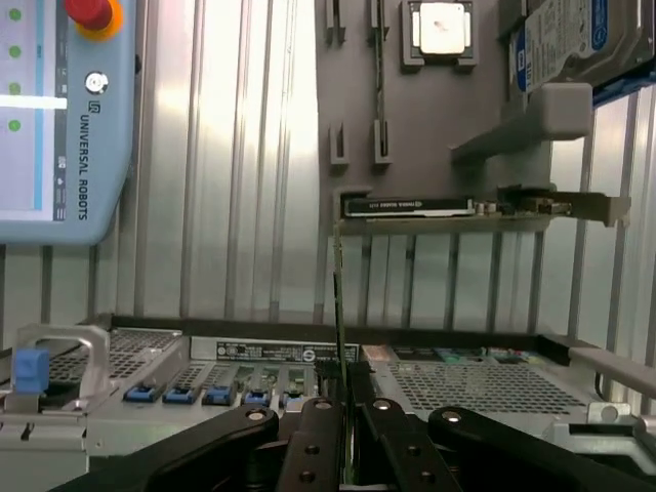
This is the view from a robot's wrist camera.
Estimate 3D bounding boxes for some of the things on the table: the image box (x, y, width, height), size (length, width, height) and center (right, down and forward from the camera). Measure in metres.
- grey plastic holder: [451, 83, 142, 82]; [0.030, 0.030, 0.149]; [0.124, -0.076, 0.292] m
- grey plastic holder: [372, 119, 21, 53]; [0.039, 0.015, 0.032]; [0.044, -0.085, 0.345] m
- grey plastic holder: [329, 124, 21, 50]; [0.040, 0.015, 0.031]; [0.008, -0.082, 0.343] m

